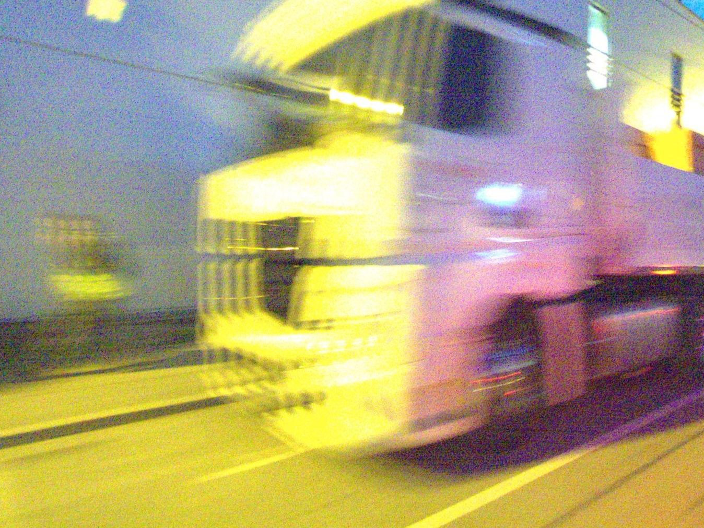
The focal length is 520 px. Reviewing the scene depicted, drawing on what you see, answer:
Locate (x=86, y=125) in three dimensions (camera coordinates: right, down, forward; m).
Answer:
(-3.96, -2.01, 7.94)

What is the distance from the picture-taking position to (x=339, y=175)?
3254 millimetres

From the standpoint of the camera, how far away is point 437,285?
3302 millimetres

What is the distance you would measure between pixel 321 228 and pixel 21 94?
6.37 metres

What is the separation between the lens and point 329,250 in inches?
130

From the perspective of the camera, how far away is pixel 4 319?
24.7 feet

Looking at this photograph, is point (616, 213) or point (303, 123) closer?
point (303, 123)

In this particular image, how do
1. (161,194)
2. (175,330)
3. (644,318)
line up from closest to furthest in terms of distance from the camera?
1. (644,318)
2. (175,330)
3. (161,194)

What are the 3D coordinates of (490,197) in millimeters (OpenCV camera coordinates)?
(965, -448, 3548)

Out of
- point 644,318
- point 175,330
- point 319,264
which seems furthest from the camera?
point 175,330

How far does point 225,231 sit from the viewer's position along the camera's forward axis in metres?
4.89

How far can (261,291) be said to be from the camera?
4129 millimetres

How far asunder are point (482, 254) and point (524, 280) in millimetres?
461

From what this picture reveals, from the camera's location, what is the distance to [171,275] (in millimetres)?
8758

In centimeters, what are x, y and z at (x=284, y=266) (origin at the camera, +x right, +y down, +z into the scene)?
(-54, 2, 420)

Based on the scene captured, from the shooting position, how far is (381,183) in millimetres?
3113

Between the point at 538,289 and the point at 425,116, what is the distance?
1.60 m

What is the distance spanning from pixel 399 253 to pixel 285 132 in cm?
136

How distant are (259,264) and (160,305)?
5206 millimetres

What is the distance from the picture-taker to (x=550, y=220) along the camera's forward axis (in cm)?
397

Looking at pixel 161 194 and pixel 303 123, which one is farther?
pixel 161 194

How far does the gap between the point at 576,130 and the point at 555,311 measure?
5.83 ft

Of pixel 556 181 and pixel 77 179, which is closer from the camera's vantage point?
pixel 556 181
